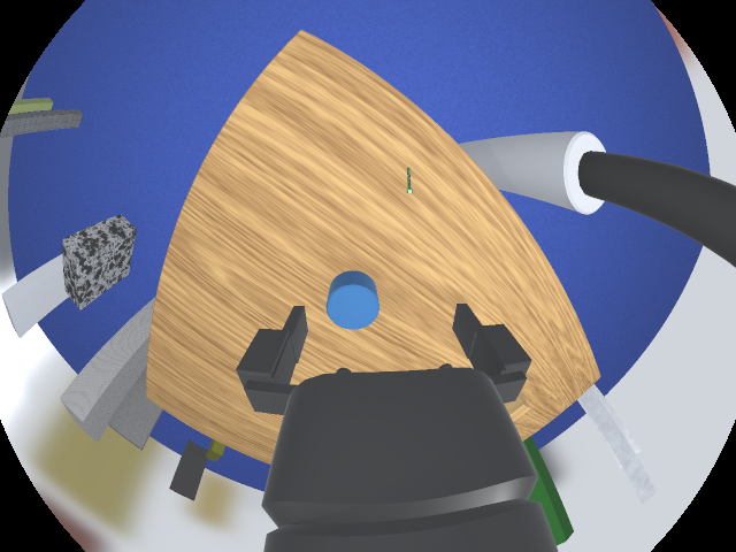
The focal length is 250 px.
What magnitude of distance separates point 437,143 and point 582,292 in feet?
6.09

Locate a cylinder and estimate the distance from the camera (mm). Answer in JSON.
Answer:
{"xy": [352, 300], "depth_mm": 198}

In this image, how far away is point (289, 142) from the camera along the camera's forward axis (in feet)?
0.56

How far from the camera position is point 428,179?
188 millimetres

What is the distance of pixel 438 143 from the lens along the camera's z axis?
17.5 centimetres

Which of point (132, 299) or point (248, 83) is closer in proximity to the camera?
point (248, 83)

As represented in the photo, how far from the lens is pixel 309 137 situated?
0.556 feet

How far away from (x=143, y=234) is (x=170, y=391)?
1234mm

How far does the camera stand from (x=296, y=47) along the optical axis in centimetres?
13.3

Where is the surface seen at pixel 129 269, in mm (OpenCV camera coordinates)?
(-1531, -41, 1046)

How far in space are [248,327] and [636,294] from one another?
9.869 ft

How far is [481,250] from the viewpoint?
0.22 m

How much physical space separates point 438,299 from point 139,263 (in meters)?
1.68

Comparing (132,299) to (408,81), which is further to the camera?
(132,299)

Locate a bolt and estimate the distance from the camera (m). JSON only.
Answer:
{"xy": [408, 182], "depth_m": 0.186}

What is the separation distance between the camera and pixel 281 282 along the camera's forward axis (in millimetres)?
222

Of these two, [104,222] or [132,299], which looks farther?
[132,299]

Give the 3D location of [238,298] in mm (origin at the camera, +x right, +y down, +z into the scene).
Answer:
(-132, 23, 227)

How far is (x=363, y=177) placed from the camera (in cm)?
18.6
